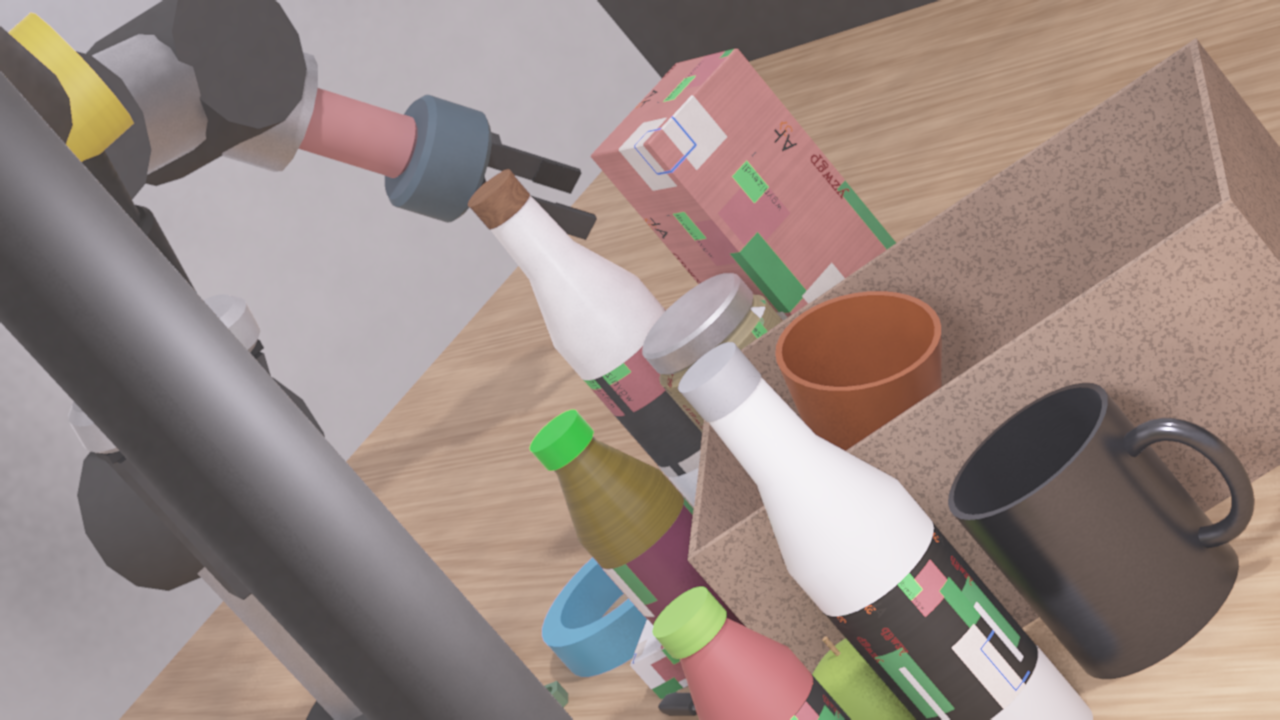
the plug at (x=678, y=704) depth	1.80 m
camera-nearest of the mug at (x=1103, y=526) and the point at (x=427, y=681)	the point at (x=427, y=681)
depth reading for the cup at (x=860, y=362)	1.70 m
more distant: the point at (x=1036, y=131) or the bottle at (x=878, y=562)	the point at (x=1036, y=131)
